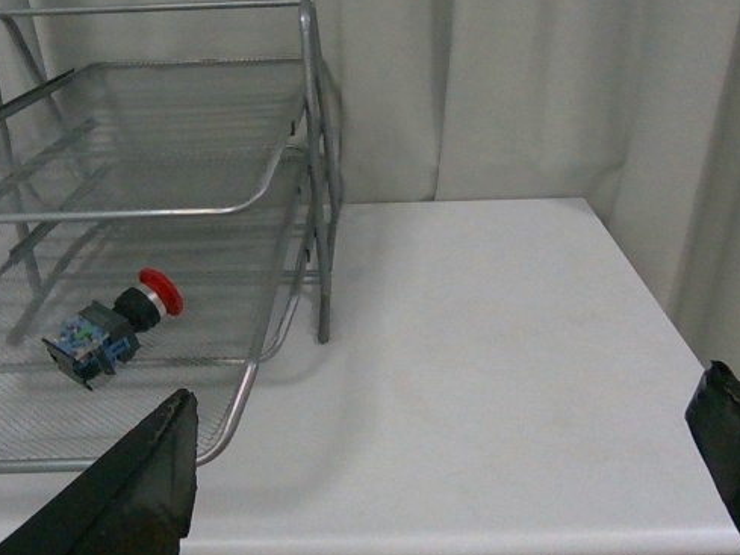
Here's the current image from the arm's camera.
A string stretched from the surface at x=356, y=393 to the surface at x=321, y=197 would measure 17.6 centimetres.
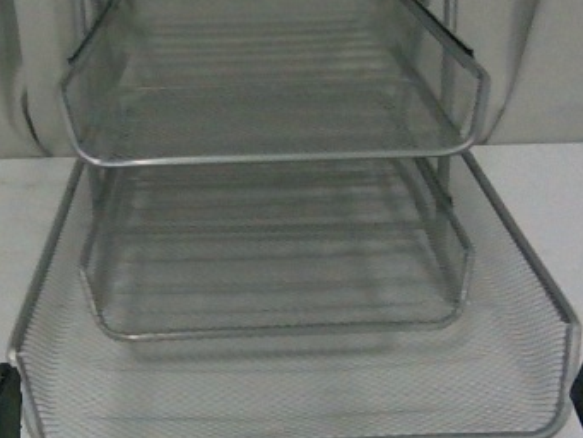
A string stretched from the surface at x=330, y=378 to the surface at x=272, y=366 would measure 4.0 centimetres.
